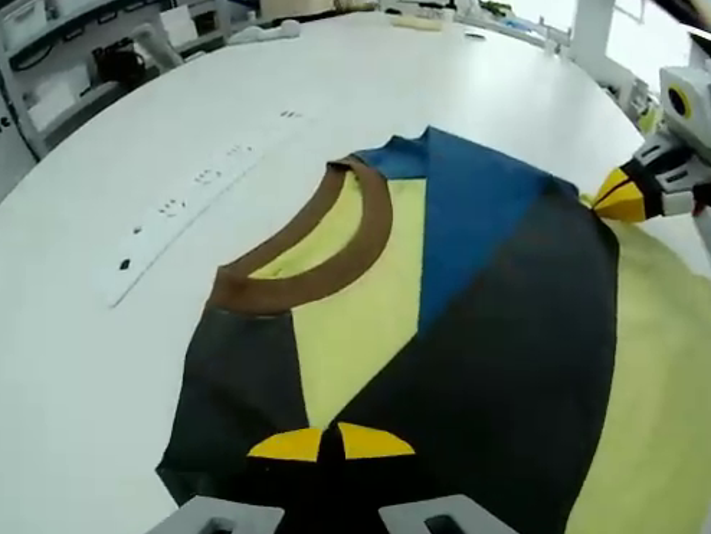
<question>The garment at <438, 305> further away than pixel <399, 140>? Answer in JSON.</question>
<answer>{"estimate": false}</answer>
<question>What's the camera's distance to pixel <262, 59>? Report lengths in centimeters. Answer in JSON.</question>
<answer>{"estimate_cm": 50.5}</answer>
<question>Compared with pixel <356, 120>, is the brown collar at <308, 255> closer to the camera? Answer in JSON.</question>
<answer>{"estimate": true}</answer>
